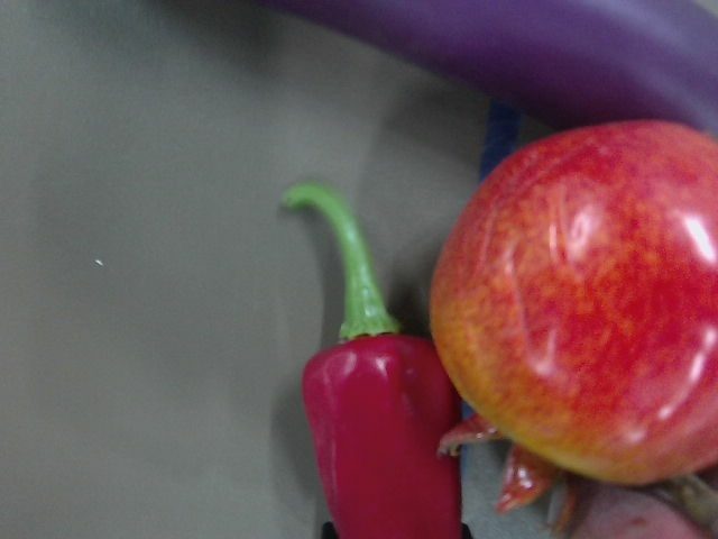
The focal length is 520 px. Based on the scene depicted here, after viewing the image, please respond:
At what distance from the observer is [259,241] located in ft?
0.526

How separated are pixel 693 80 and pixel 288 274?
0.119 m

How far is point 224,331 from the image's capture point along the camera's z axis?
16.4 cm

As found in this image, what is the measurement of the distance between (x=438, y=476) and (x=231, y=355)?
0.238ft

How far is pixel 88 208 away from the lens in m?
0.160

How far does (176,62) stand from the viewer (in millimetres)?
154

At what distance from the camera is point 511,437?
0.109 m

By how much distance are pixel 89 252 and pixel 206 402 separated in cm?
6.0

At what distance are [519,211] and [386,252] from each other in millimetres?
62

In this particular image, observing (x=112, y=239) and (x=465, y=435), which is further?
(x=112, y=239)

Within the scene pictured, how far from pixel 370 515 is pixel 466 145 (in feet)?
0.357

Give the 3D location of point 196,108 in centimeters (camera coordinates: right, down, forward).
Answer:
(-4.9, -4.9, 15.6)

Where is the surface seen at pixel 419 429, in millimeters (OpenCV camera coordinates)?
(16, 42, 138)

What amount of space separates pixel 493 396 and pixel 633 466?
0.095 feet

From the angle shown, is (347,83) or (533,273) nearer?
(533,273)

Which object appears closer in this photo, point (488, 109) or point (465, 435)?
point (465, 435)

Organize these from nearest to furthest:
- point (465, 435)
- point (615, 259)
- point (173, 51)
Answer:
point (615, 259), point (465, 435), point (173, 51)

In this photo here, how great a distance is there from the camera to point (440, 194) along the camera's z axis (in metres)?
0.158

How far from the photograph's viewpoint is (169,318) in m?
0.164

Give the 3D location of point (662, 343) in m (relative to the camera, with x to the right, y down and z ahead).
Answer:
(0.056, 0.013, 0.096)

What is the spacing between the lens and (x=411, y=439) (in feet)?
0.453

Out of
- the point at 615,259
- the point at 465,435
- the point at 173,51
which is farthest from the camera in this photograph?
the point at 173,51

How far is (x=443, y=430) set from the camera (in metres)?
0.140
